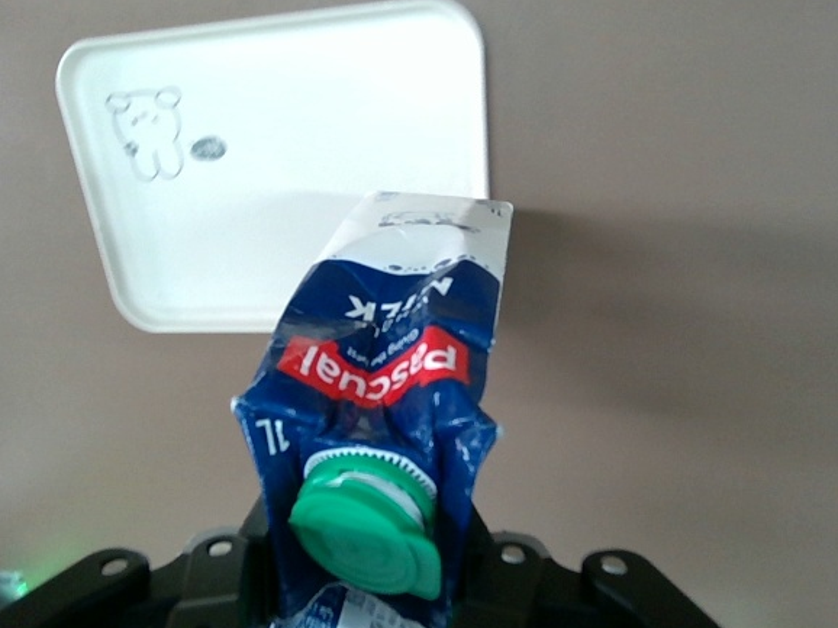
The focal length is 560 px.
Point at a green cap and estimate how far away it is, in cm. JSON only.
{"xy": [363, 518], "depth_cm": 11.4}
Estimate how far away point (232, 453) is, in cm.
50.9
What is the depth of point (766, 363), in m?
0.391
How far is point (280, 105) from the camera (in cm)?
39.1
